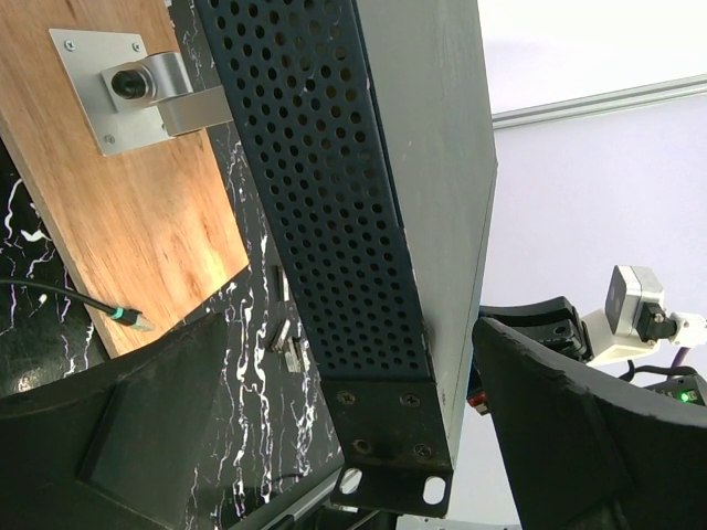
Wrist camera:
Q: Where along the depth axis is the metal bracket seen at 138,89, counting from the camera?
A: 35.8 centimeters or so.
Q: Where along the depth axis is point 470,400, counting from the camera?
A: 34.4 centimeters or so.
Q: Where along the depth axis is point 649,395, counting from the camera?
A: 7.6 centimeters or so.
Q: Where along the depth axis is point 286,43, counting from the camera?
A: 10.7 centimeters or so.
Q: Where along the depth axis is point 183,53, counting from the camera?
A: 49.4 centimeters or so.
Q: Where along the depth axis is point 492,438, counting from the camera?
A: 90.1 centimeters or so.
